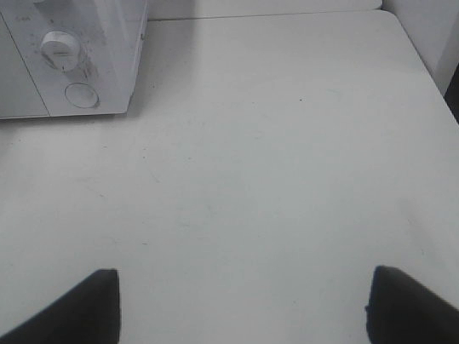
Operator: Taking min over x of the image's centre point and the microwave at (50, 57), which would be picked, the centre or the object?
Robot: the object
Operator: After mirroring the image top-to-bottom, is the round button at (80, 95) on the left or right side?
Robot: left
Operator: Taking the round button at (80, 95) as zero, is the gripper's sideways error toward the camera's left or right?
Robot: right
